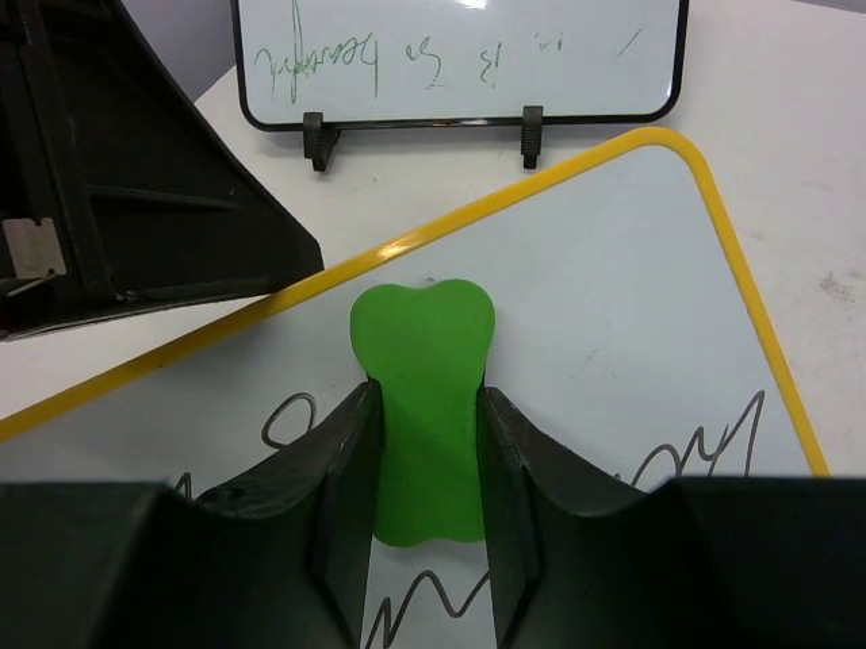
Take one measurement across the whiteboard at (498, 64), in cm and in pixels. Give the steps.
Physical size: about 29.6 cm
Edges: (238, 64), (681, 64)
Size in pixels = 681 - 238 = 443 px
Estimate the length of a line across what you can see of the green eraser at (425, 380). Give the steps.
Physical size: about 6.6 cm
Edges: (420, 290), (436, 537)
Size in pixels = sqrt((436 - 420)^2 + (537 - 290)^2) = 248 px
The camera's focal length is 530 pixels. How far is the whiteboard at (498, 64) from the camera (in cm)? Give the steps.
Depth = focal length * physical size / size in pixels = 530 * 29.6 / 443 = 35.4 cm
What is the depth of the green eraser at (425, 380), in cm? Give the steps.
Depth = focal length * physical size / size in pixels = 530 * 6.6 / 248 = 14.1 cm
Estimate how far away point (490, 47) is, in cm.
34.7
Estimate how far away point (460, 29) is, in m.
0.347
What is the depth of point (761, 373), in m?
0.175
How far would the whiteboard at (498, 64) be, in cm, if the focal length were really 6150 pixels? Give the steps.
Depth = focal length * physical size / size in pixels = 6150 * 29.6 / 443 = 410.9 cm
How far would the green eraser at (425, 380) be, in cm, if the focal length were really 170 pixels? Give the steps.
Depth = focal length * physical size / size in pixels = 170 * 6.6 / 248 = 4.5 cm
